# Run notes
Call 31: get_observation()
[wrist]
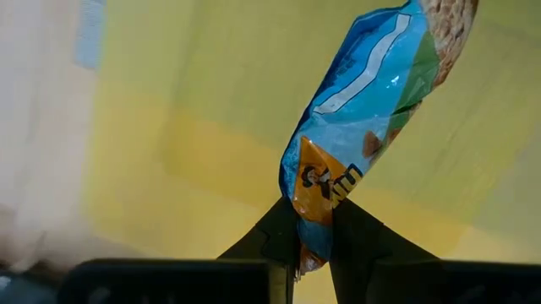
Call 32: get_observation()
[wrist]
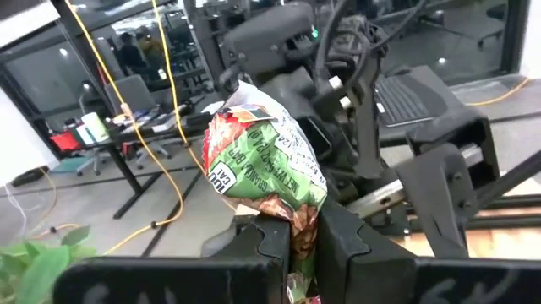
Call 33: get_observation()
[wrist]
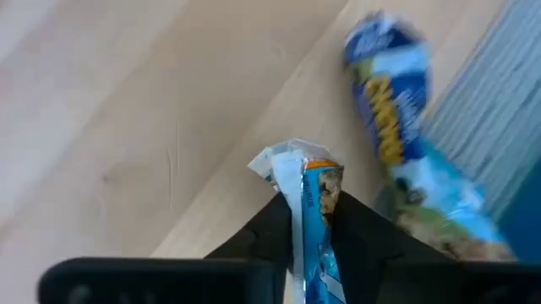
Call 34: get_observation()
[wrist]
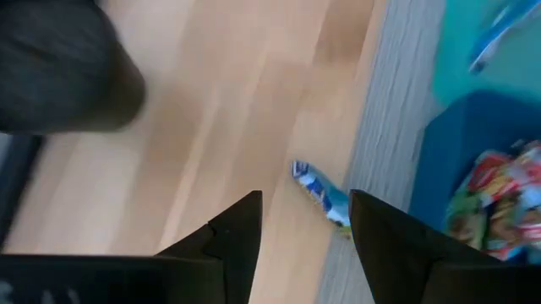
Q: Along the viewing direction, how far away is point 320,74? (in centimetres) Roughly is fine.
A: Approx. 31 cm.
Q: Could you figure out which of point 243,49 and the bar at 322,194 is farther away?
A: Point 243,49.
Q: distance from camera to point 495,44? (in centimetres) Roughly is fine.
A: Approx. 28 cm.
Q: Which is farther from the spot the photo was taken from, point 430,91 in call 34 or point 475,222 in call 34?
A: Point 430,91 in call 34.
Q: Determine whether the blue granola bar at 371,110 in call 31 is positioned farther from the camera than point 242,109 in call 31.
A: No.
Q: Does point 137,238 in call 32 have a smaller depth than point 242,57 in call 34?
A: No.
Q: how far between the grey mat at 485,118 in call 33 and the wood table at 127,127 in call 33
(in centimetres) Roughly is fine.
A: Approx. 20 cm.
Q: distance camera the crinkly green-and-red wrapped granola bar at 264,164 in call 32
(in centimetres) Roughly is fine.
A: Approx. 8 cm.
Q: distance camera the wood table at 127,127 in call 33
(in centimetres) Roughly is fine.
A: Approx. 11 cm.
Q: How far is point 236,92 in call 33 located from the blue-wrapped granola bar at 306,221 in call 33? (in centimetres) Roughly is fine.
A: Approx. 7 cm.
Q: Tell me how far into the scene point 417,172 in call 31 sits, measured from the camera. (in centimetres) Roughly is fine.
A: Approx. 21 cm.
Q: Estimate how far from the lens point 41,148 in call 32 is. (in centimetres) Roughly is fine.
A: Approx. 510 cm.
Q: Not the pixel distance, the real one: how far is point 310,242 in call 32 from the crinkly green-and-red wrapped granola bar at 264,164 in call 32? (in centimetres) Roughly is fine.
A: Approx. 3 cm.
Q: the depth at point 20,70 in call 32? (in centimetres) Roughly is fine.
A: Approx. 444 cm.
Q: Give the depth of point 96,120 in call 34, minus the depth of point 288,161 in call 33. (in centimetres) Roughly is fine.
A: 13 cm.
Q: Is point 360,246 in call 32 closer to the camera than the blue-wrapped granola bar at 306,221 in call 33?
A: Yes.
